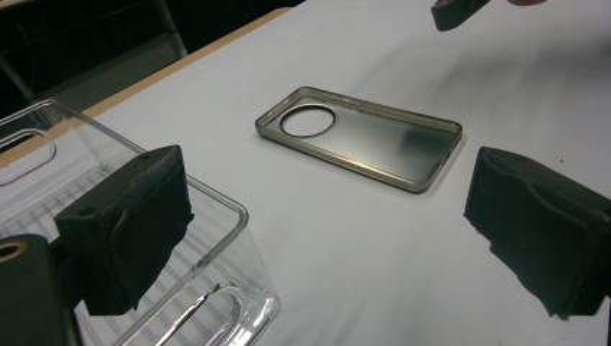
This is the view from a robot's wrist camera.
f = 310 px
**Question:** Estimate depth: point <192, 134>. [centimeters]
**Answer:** Roughly 32.7 centimeters.

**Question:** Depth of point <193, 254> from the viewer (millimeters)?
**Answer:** Point <193, 254> sits about 208 millimeters away.

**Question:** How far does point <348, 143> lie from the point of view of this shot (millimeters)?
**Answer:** Around 272 millimeters.

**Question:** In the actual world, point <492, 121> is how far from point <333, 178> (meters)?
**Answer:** Around 0.147 meters.

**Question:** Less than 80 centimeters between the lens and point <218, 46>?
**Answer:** yes

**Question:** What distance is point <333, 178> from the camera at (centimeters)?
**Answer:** It's about 24.3 centimeters away.

